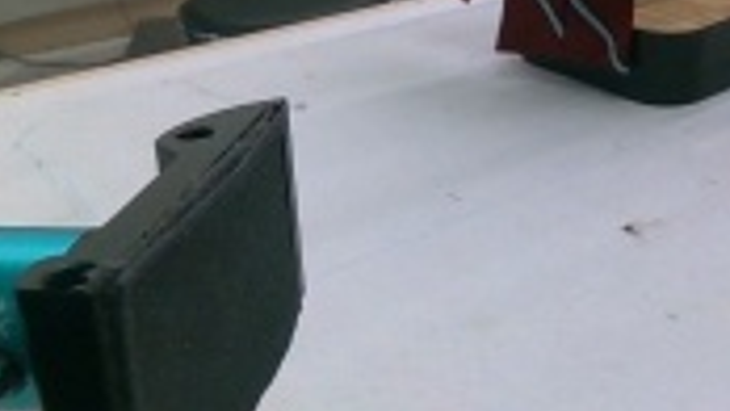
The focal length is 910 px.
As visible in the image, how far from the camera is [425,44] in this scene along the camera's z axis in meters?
0.42

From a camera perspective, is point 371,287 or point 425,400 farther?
point 371,287

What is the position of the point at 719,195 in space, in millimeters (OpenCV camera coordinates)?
(111, -3, 273)

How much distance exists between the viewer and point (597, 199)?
0.28 metres

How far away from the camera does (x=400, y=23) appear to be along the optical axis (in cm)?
45.8

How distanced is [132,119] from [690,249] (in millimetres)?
222

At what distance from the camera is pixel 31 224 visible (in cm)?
30.3

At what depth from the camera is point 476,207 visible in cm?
28.3

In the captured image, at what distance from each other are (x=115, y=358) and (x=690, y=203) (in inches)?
8.97

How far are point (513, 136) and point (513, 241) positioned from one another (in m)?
0.07

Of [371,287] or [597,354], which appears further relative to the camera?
[371,287]

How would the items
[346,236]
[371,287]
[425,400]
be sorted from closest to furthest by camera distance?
[425,400] → [371,287] → [346,236]

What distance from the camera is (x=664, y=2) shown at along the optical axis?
16.66 inches

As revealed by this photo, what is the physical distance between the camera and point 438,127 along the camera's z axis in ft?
1.11

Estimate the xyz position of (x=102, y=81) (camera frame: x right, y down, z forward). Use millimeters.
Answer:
(-109, -54, 414)

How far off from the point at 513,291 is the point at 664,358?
0.151 ft

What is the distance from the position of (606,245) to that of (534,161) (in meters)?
0.06

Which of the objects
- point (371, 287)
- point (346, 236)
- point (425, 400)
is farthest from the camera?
point (346, 236)

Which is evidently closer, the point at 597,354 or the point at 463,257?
the point at 597,354

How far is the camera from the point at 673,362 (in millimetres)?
207

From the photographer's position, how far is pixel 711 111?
0.33 m

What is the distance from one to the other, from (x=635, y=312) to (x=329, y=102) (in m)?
0.18

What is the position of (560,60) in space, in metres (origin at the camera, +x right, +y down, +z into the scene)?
(0.083, -0.061, 0.377)
